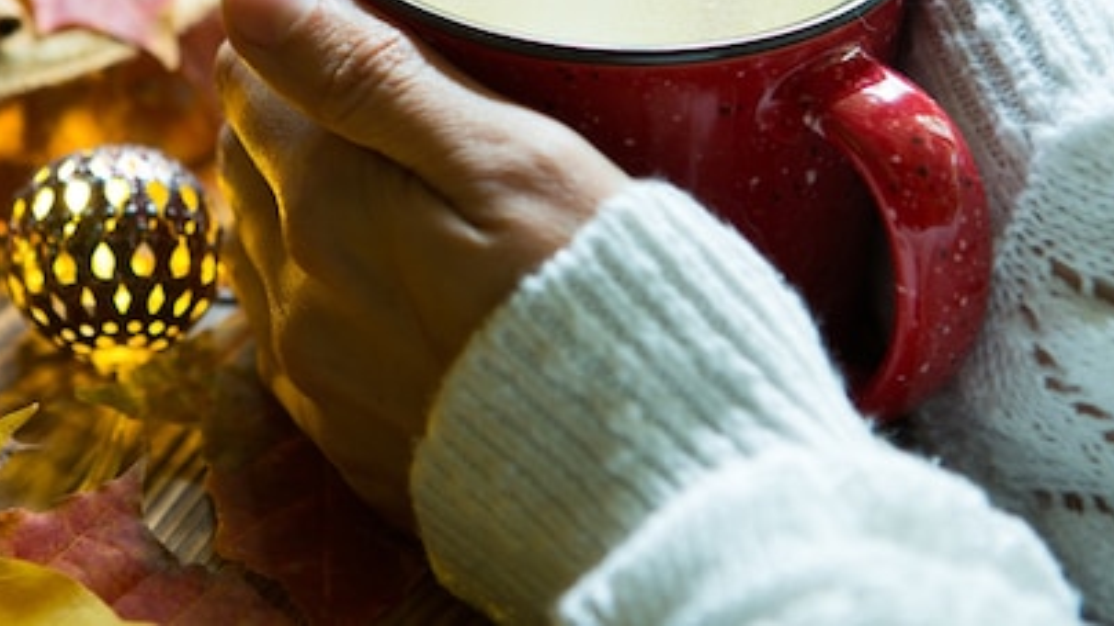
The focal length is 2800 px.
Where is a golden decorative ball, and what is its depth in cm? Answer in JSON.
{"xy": [111, 255], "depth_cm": 45.4}
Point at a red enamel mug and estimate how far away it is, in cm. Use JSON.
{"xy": [732, 95], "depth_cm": 39.5}
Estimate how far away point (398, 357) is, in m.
0.41
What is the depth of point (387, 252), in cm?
40.7
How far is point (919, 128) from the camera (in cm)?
39.1
